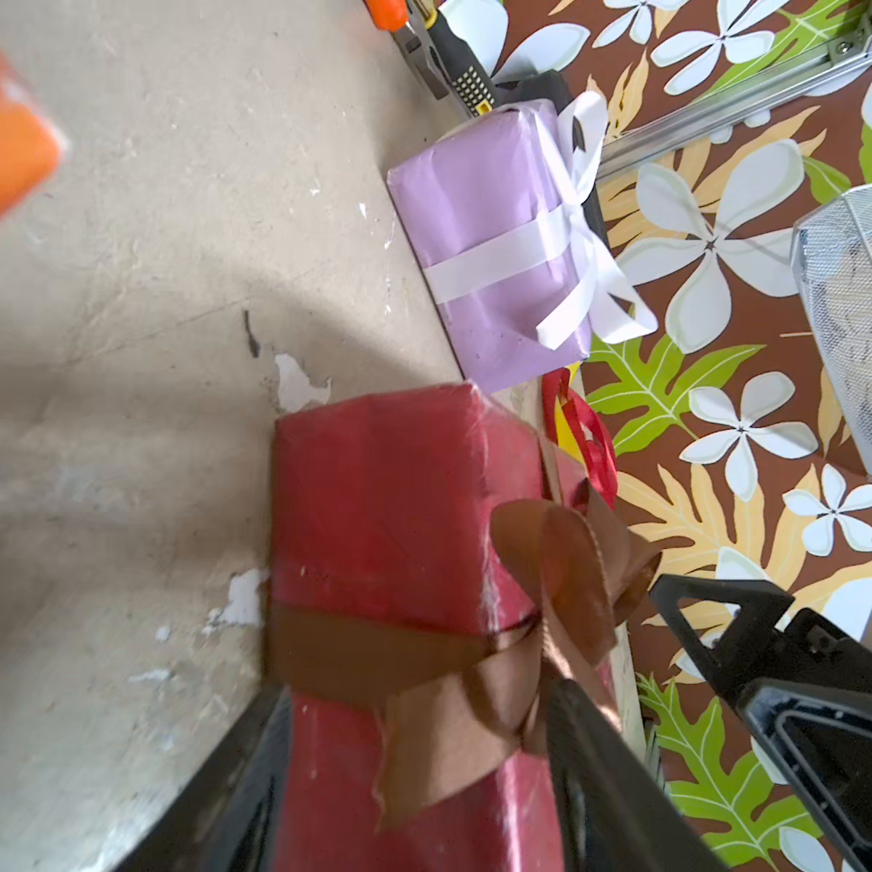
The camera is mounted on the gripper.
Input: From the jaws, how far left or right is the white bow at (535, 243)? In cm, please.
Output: 5.8 cm to the right
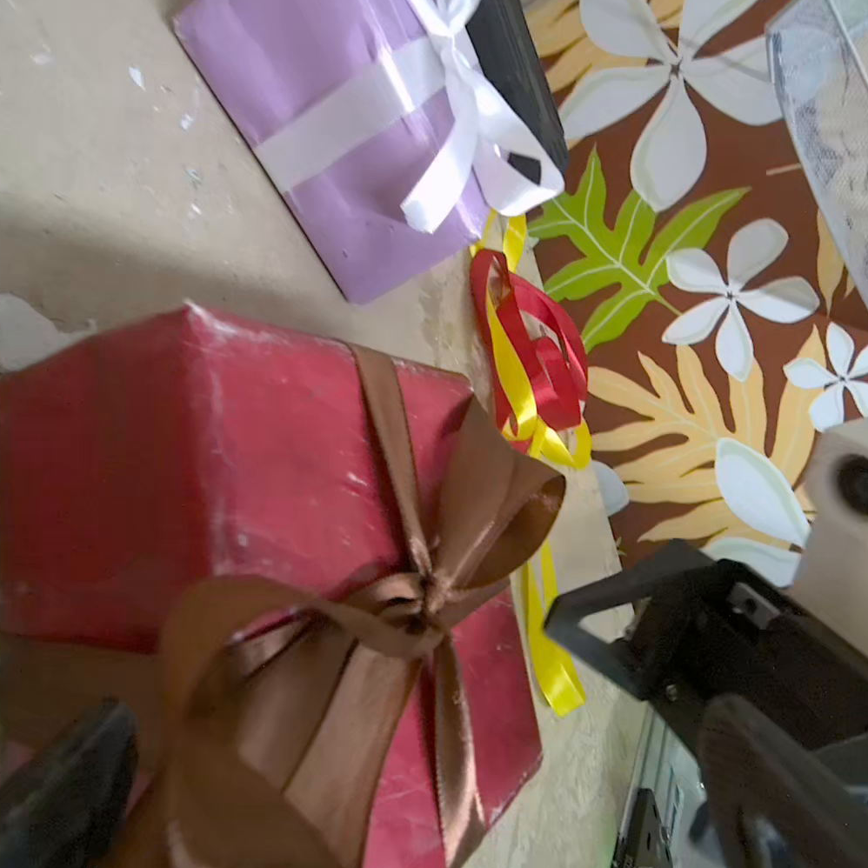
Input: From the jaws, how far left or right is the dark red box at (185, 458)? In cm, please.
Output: 4.6 cm to the left
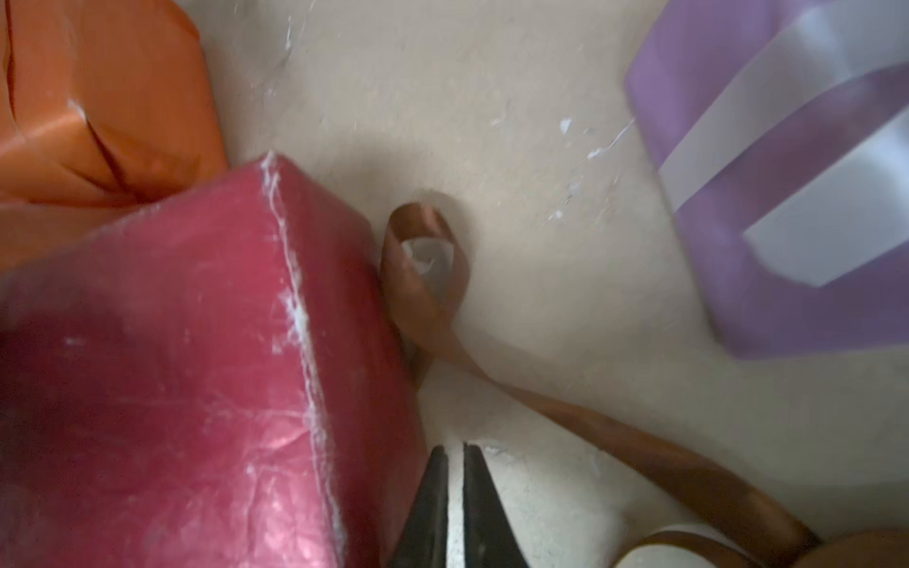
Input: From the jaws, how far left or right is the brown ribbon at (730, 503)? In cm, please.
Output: 10.7 cm to the right
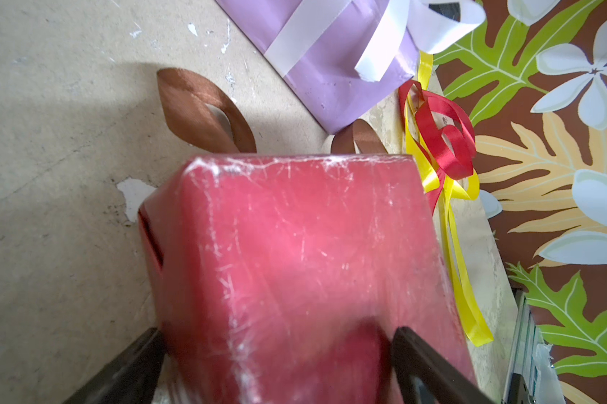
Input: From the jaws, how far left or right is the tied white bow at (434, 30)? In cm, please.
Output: 9.6 cm to the right
